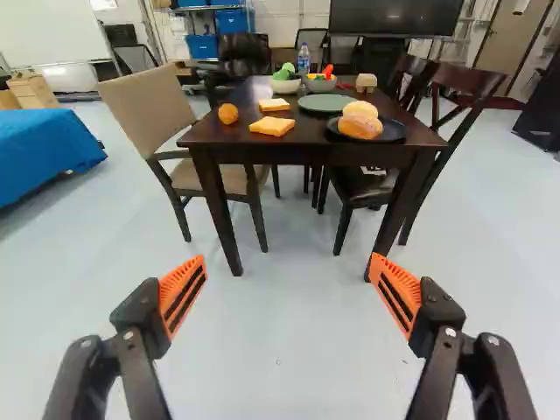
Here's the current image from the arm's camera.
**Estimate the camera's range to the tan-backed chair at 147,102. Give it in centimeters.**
87.0 centimeters.

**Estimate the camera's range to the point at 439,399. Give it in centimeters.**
7.8 centimeters.

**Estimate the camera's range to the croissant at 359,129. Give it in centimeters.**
58.2 centimeters.

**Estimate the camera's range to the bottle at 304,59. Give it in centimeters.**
108.2 centimeters.

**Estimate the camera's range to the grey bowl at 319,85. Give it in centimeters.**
100.4 centimeters.

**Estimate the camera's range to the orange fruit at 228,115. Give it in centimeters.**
70.2 centimeters.

